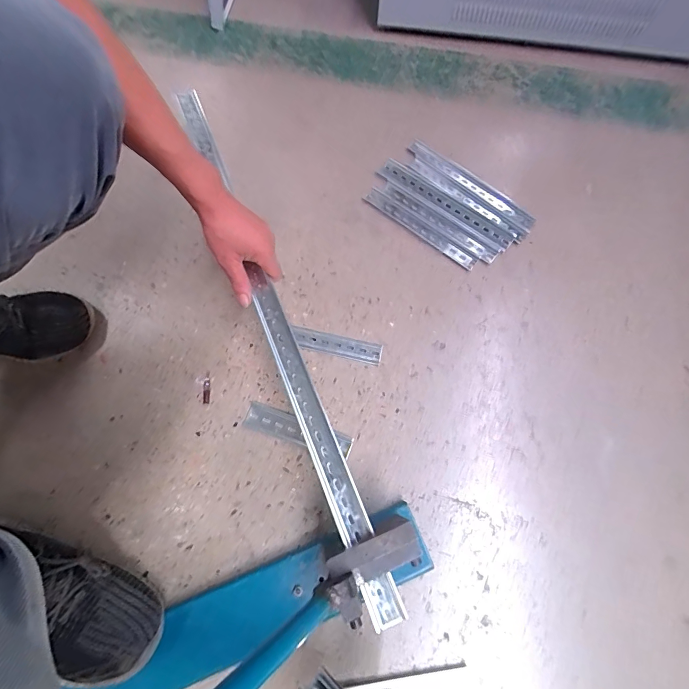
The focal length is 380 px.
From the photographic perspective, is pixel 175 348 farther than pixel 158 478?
Yes

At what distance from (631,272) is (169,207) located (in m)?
0.819

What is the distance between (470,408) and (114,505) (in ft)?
1.683

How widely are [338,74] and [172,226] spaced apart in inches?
18.79

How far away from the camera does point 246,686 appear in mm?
254

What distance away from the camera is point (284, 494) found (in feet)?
1.719

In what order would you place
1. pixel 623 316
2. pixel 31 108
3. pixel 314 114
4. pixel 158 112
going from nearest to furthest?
pixel 31 108
pixel 158 112
pixel 623 316
pixel 314 114

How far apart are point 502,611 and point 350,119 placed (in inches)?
32.89

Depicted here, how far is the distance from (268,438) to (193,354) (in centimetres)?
17.7

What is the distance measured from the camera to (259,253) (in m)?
0.505

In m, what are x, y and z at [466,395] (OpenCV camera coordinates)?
(0.184, 0.077, 0.571)

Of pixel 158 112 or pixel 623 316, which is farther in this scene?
pixel 623 316

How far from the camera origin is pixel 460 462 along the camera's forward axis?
54.1 centimetres

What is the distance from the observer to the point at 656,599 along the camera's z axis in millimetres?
489

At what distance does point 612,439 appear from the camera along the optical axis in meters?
0.549

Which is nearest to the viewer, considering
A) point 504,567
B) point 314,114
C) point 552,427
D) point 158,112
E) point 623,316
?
point 158,112

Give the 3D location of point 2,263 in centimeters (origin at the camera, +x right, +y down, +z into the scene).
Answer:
(-27.4, -6.5, 30.4)

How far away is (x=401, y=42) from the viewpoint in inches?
32.86

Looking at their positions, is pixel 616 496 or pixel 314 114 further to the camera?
pixel 314 114

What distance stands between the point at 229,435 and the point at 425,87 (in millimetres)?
778

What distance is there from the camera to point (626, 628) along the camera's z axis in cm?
47.8

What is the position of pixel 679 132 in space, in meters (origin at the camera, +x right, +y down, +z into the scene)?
(0.670, -0.423, 0.761)

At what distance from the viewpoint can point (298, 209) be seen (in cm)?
67.7
